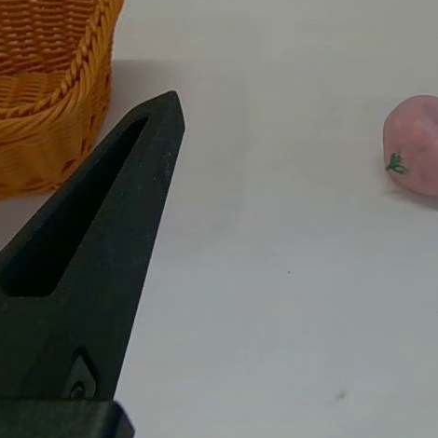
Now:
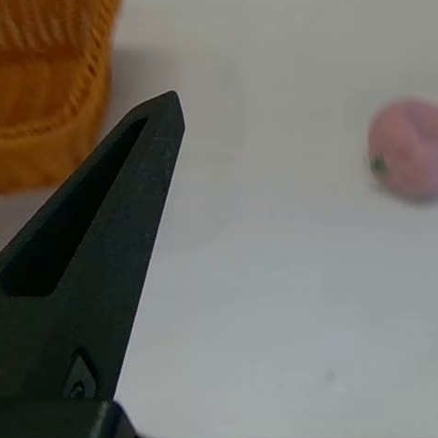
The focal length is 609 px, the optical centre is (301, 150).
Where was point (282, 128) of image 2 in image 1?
[289, 133]
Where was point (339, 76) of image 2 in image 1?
[349, 84]
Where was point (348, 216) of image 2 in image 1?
[360, 220]
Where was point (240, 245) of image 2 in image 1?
[242, 251]
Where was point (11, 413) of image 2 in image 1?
on the gripper
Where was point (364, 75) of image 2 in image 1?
[376, 83]
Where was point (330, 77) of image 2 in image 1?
[339, 85]
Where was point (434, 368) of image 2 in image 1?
out of view
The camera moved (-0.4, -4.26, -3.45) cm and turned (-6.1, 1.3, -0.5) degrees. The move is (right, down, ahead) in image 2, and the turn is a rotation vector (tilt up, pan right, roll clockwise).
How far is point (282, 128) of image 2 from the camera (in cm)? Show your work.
In image 1: (289, 133)
Lens distortion: small
Without the rotation = (289, 133) rotated by (6.1, -1.3, 0.5) degrees = (275, 67)
Disparity in y = 67 - 128 = -61 px
Pixels from centre = 67 - 150 = -83 px
Depth = (focal length * move down - pixels from centre * move ahead) / disparity = (609 * (-4.26) - (-83) * (-3.45)) / (-61) = (-2594.34 - 286.35) / (-61) = -2880.69 / (-61) = 47.2 cm
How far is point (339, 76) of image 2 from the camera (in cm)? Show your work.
In image 1: (349, 84)
Lens distortion: small
Without the rotation = (349, 84) rotated by (6.1, -1.3, 0.5) degrees = (337, 18)
Disparity in y = 18 - 76 = -58 px
Pixels from centre = 18 - 150 = -132 px
Depth = (focal length * move down - pixels from centre * move ahead) / disparity = (609 * (-4.26) - (-132) * (-3.45)) / (-58) = (-2594.34 - 455.4) / (-58) = -3049.74 / (-58) = 52.6 cm
